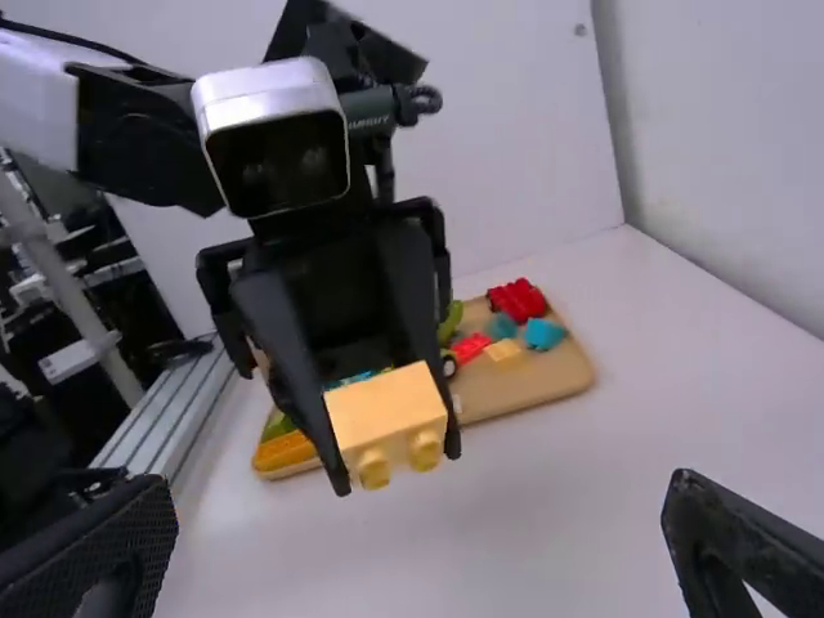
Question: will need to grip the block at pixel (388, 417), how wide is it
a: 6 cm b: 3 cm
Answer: b

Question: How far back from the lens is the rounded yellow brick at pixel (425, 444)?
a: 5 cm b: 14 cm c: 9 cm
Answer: b

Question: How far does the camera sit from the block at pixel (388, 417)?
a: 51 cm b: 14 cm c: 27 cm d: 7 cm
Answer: b

